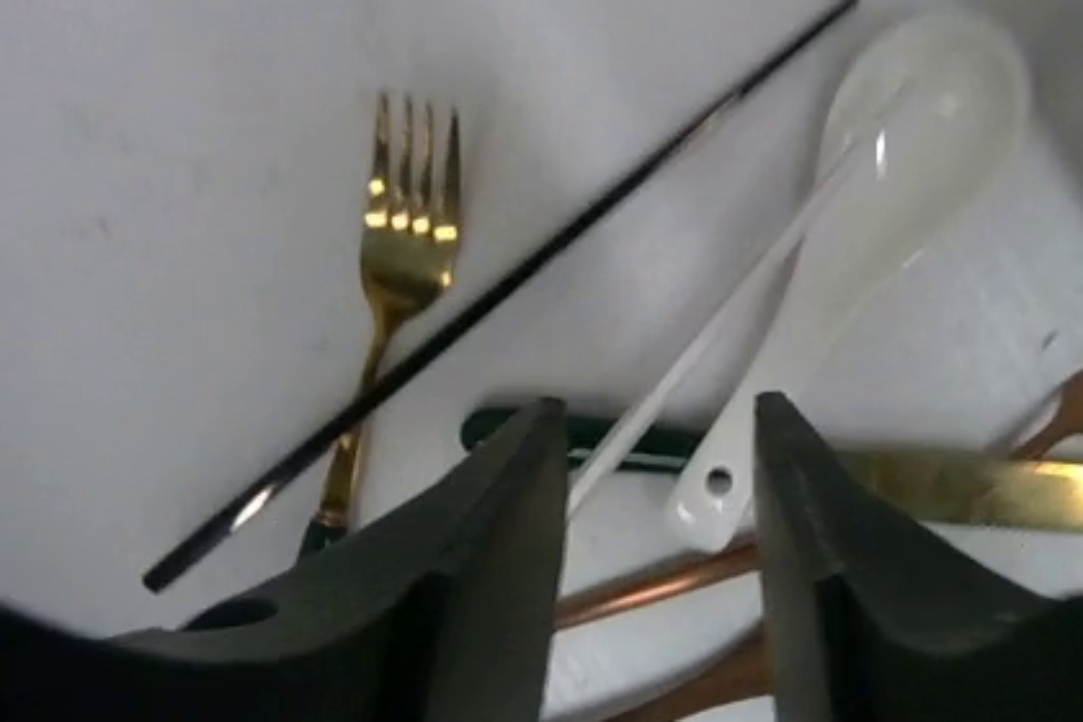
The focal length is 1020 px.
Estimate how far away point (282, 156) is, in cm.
25.8
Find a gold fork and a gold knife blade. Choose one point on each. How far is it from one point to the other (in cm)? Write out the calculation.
Gold fork: pixel (413, 228), depth ≈ 25.3 cm
Gold knife blade: pixel (939, 486), depth ≈ 24.4 cm
Offset across the image ≈ 14.3 cm
Depth offset = 25.3 − 24.4 = 0.9 cm
Total distance = √(offset across the image² + depth offset²) = √(14.3² + 0.9²) = 14.3 cm
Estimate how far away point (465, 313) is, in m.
0.255
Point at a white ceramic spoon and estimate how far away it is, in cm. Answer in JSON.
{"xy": [957, 70], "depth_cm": 24.4}
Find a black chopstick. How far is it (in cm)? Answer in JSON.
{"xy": [390, 382], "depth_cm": 25.5}
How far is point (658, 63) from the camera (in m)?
0.252
